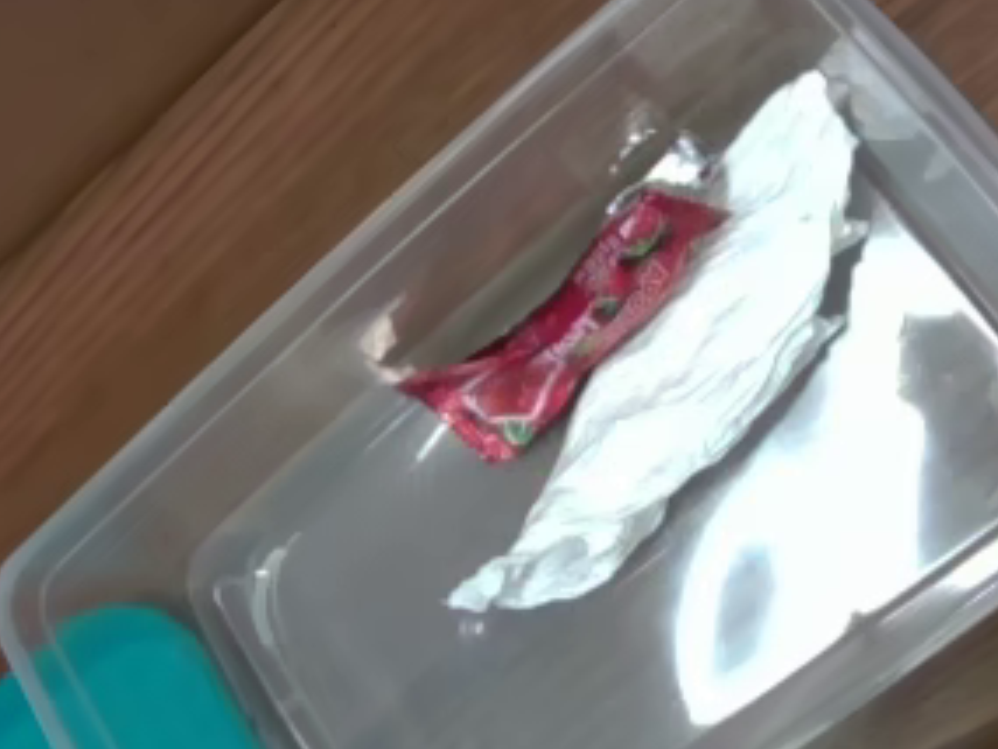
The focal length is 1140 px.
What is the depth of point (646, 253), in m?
0.37
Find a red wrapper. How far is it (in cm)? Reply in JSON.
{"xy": [495, 393], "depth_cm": 38.8}
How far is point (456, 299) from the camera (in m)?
0.40
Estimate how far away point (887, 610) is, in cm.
37.9
